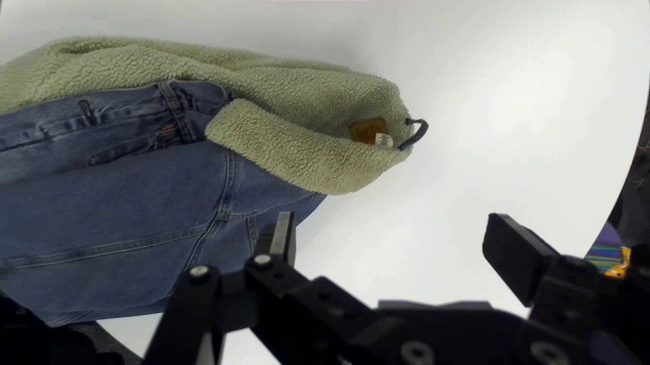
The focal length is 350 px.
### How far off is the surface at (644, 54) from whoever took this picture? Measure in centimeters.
67.0 centimeters.

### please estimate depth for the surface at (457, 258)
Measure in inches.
28.7 inches.

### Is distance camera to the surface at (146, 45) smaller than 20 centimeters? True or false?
False.

